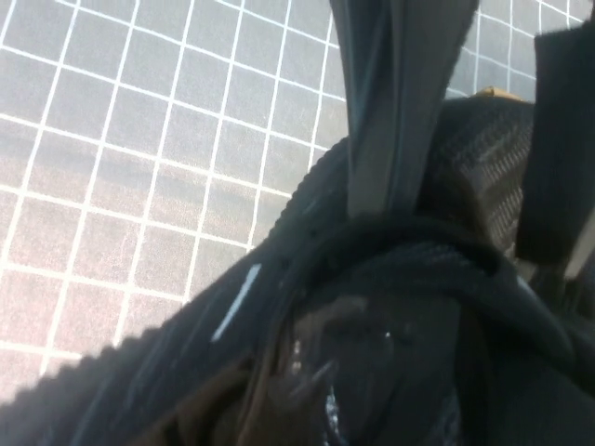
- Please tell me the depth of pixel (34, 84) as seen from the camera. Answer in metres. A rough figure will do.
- ~0.38 m
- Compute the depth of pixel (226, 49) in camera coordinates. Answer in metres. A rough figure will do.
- ~0.44 m
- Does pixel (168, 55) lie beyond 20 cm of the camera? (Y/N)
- Y
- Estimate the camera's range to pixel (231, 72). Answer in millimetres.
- ~442 mm
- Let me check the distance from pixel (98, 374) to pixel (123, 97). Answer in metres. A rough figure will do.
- ~0.19 m
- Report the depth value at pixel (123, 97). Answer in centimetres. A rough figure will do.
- ~40 cm
